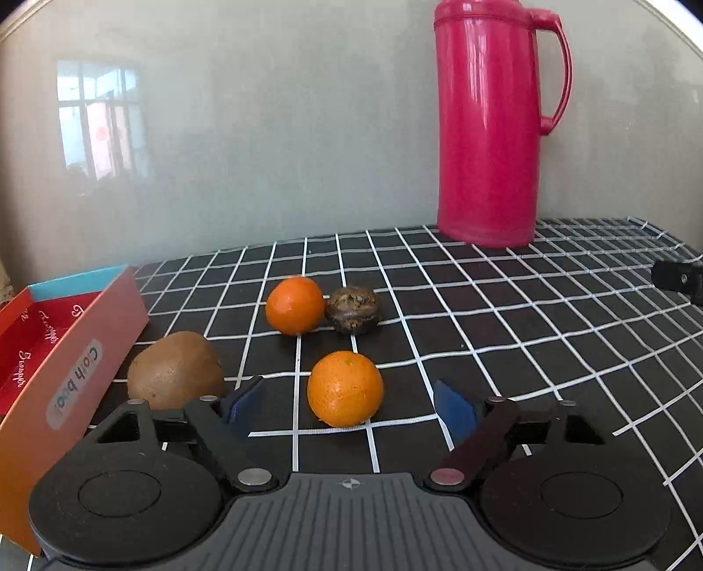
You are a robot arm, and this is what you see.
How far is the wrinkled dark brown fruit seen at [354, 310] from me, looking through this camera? 23.3 centimeters.
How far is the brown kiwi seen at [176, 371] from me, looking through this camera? 15.5 centimeters.
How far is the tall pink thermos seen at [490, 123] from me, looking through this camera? 30.5 centimeters.
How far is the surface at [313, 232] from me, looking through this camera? 45.4 centimeters.
